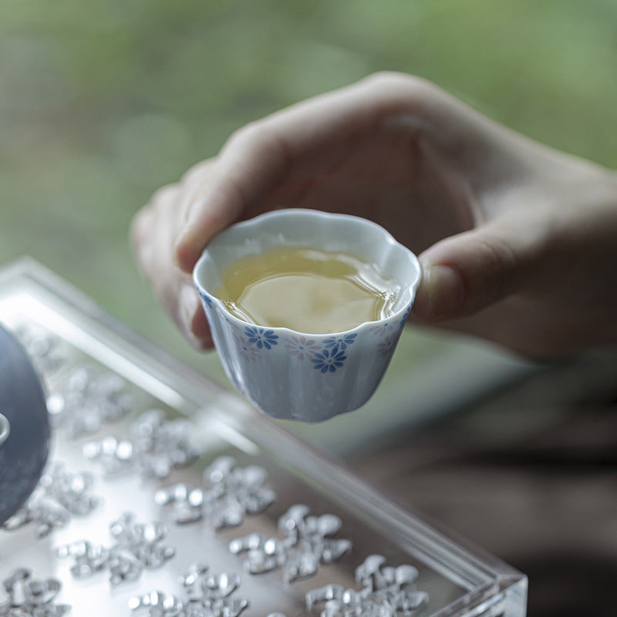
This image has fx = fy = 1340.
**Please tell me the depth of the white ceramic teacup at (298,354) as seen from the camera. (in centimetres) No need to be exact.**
36 cm

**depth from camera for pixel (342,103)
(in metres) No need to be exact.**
0.50 m

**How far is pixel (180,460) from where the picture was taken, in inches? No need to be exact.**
18 in

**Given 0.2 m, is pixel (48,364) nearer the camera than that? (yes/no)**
no

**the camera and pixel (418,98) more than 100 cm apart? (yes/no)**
no

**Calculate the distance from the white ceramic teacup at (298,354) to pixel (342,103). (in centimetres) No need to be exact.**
16 cm

